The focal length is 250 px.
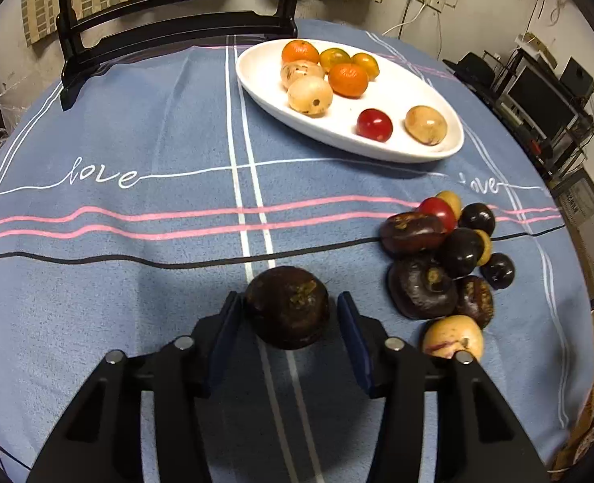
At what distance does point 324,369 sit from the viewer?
11.7 cm

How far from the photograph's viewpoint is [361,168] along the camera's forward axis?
0.188 metres

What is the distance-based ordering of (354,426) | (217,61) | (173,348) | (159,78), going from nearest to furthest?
(173,348), (354,426), (159,78), (217,61)

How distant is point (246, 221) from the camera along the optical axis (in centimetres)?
14.8

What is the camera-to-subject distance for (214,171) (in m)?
0.161

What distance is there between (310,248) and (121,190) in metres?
0.137

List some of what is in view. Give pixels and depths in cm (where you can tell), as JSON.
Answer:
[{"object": "plate", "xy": [420, 148]}, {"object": "desk", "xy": [129, 300], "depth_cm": 10.7}]

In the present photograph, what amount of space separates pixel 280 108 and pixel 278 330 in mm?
142

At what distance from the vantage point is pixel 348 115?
8.40 inches

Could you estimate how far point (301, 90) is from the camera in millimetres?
176

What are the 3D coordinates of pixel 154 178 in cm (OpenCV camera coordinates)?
(-10.1, -4.5, 14.9)

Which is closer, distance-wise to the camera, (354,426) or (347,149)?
(354,426)

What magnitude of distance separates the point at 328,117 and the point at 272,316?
182 mm

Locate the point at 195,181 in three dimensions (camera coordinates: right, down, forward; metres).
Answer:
(-0.070, -0.041, 0.155)

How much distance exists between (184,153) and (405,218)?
163mm

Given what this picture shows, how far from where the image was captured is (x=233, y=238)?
14.1 cm

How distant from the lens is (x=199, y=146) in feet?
0.553

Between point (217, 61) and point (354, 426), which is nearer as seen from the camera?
point (354, 426)
